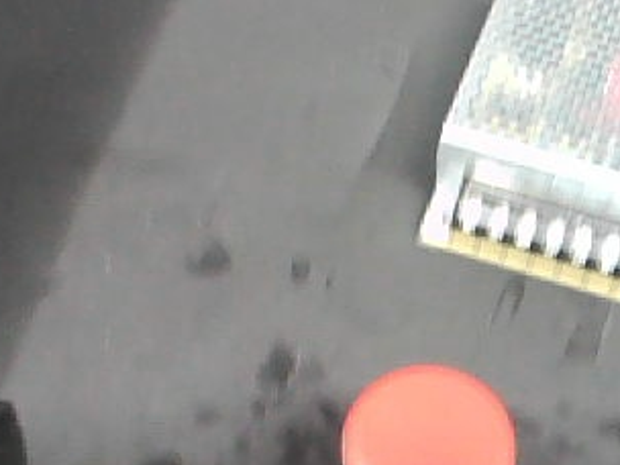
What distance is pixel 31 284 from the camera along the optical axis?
0.34m

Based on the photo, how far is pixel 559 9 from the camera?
36.2 cm

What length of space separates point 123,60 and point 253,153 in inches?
2.81

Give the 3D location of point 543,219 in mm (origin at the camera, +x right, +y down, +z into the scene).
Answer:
(77, -4, 328)

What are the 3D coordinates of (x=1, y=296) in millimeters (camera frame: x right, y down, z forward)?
(-100, 21, 340)

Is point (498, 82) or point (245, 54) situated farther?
point (245, 54)

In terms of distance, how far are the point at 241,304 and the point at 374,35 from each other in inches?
5.38

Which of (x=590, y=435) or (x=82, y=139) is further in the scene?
(x=82, y=139)

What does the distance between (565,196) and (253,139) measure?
0.12 m

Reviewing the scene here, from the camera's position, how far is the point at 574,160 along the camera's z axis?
12.51 inches

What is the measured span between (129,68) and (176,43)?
0.85 inches

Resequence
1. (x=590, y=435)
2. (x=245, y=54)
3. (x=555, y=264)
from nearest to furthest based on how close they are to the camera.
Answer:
(x=590, y=435)
(x=555, y=264)
(x=245, y=54)

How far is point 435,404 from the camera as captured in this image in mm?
229

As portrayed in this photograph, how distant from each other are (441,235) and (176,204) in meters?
0.09

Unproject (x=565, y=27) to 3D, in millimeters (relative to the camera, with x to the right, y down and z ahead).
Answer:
(92, -74, 355)

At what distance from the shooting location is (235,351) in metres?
0.33

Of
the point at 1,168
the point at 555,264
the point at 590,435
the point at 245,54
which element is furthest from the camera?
the point at 245,54

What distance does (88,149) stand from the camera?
376mm

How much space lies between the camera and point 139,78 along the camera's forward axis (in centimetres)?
39.6

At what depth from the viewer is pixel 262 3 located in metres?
0.42

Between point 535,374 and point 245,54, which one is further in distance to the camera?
point 245,54

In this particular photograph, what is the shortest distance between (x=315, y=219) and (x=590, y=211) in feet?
0.31

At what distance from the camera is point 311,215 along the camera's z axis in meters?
0.36
